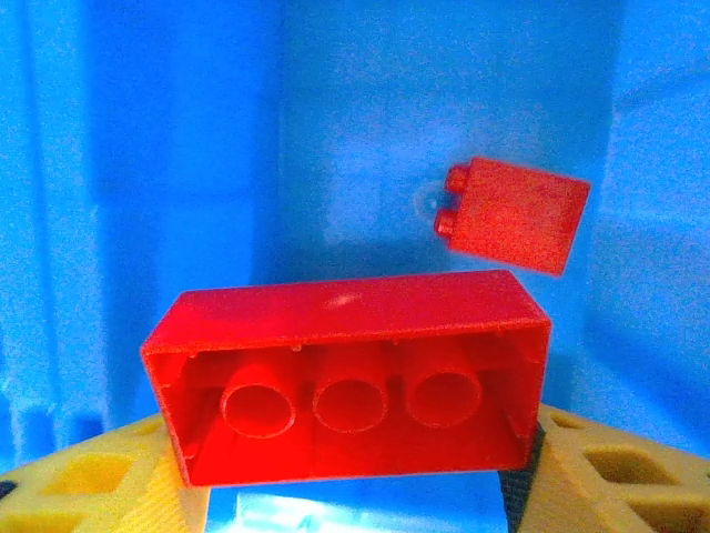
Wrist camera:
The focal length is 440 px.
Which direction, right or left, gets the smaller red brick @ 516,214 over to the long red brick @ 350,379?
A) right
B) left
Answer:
B) left
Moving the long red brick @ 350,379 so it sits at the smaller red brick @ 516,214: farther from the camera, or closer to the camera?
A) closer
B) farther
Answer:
B) farther
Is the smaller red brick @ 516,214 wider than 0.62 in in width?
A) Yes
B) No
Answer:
A) Yes
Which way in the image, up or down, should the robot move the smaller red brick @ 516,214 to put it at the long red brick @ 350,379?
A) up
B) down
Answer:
B) down
